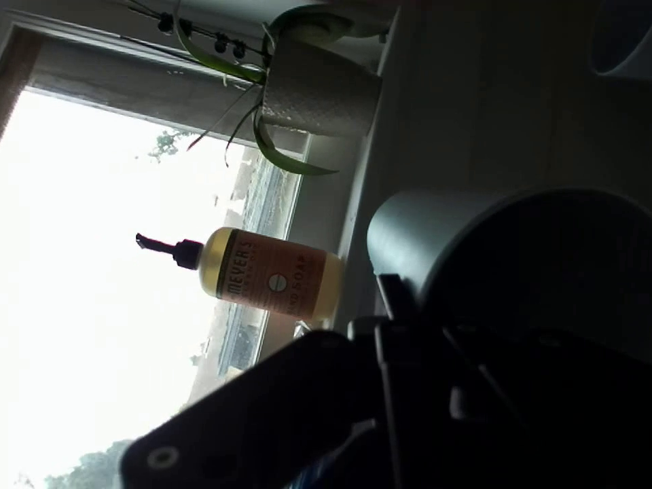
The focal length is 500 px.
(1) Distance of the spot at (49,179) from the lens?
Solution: Its depth is about 58.8cm.
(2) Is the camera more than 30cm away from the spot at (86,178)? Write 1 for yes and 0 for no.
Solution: 1
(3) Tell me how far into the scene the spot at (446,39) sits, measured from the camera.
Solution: Roughly 52.7cm from the viewpoint.
